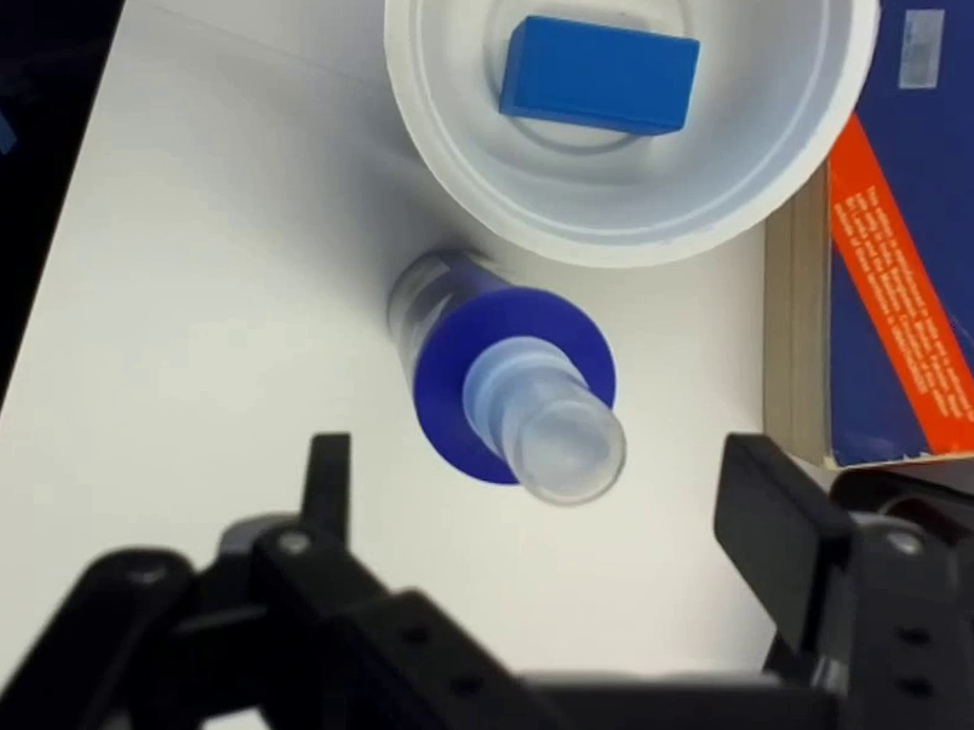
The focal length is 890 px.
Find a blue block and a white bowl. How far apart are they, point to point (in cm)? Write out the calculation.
Blue block: at (600, 75), depth: about 30.4 cm
White bowl: at (424, 98), depth: about 28.6 cm
Offset across the image: about 6.3 cm
Depth offset = 30.4 - 28.6 = 1.8 cm
Straight-line distance = sqrt(offset across the image^2 + depth offset^2) = sqrt(6.3^2 + 1.8^2) = 6.6 cm
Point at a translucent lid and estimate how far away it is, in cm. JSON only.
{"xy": [562, 443], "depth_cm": 18.1}
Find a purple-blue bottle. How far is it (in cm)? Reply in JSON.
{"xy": [447, 419], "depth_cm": 22.6}
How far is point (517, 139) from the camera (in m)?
0.335
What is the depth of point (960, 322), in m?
0.319
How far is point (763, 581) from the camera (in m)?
0.146
